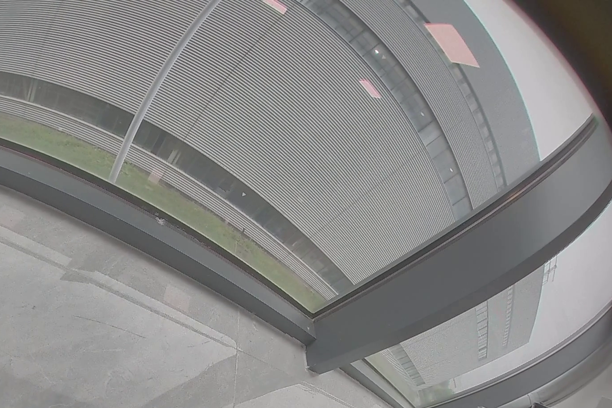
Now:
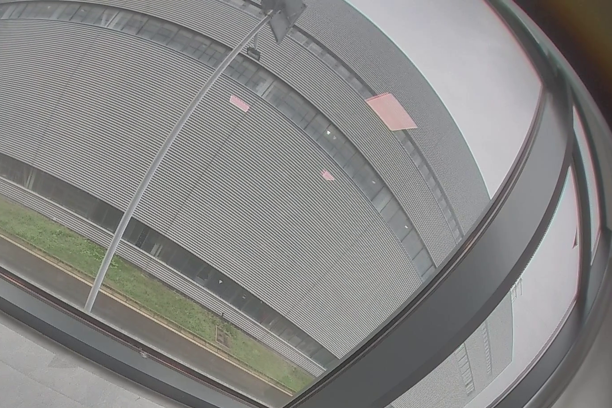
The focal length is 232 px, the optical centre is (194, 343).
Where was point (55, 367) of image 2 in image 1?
[46, 233]
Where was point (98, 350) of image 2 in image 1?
[101, 211]
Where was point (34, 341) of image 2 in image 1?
[22, 207]
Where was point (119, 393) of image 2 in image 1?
[127, 265]
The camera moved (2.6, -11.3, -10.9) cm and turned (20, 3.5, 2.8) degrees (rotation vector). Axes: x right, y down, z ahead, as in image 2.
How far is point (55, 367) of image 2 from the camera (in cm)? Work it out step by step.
Same point in image 1: (46, 233)
Lens distortion: too large to triangulate
Depth ≈ 49.1 cm
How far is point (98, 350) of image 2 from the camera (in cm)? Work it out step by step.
Same point in image 1: (101, 211)
Lens distortion: too large to triangulate
Depth ≈ 54.5 cm
